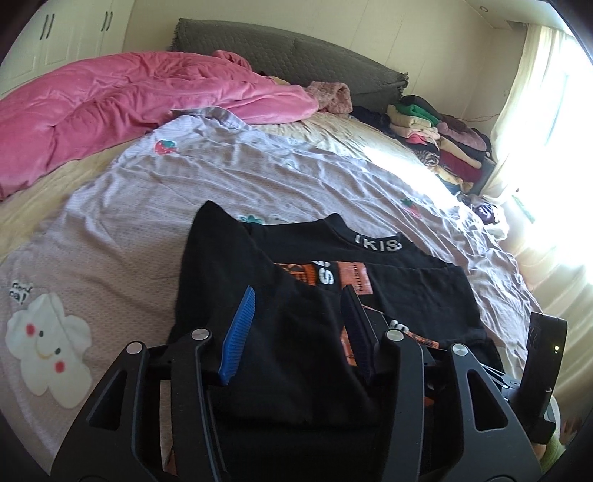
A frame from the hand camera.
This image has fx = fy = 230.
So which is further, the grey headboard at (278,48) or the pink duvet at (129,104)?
The grey headboard.
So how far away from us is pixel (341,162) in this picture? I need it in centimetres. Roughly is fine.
55 cm.
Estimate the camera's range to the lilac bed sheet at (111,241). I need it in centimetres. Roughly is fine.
20 cm.
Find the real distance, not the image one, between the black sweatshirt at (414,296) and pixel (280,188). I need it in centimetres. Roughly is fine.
27 cm.
